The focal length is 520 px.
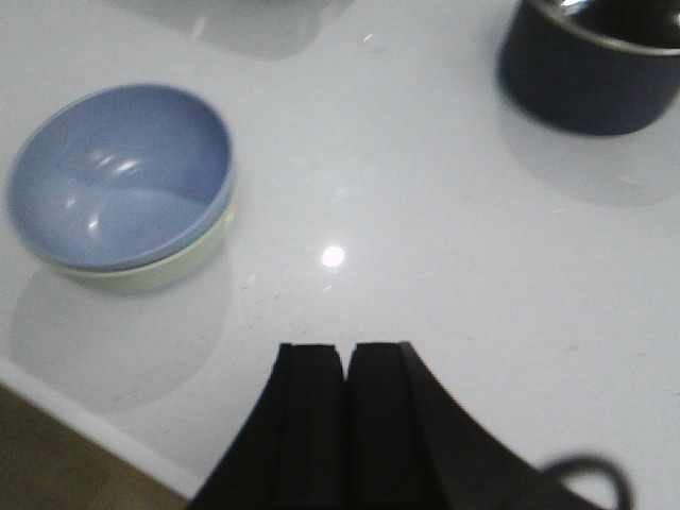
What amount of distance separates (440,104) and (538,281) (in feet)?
0.630

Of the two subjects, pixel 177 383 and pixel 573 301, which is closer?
pixel 177 383

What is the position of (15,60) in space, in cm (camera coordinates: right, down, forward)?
(-32.1, -18.0, 51.2)

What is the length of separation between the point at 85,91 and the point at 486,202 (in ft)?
1.225

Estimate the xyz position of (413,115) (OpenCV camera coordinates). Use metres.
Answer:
(0.062, -0.114, 0.462)

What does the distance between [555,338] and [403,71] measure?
11.36 inches

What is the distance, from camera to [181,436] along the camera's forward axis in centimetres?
29.9

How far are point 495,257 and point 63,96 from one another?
1.339ft

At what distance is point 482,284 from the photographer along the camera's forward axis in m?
0.359

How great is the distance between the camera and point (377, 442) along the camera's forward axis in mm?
84

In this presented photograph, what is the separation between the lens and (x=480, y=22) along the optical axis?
0.541 m

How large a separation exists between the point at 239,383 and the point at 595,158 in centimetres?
33.2

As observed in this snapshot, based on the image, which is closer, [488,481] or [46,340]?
[488,481]

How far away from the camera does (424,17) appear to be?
0.548m

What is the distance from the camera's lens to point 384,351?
10.9cm

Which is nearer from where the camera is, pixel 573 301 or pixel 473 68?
pixel 573 301

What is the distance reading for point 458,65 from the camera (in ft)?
1.648

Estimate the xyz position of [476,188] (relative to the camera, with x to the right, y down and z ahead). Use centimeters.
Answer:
(10.4, -4.4, 41.1)

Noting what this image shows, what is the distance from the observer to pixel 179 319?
343 mm

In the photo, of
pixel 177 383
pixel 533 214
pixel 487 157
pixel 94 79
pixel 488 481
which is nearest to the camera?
pixel 488 481

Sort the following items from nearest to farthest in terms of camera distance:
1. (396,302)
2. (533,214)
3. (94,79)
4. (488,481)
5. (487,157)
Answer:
1. (488,481)
2. (396,302)
3. (533,214)
4. (487,157)
5. (94,79)

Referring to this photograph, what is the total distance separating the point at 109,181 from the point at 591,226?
0.353 meters

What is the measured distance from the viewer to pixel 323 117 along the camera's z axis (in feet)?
1.515
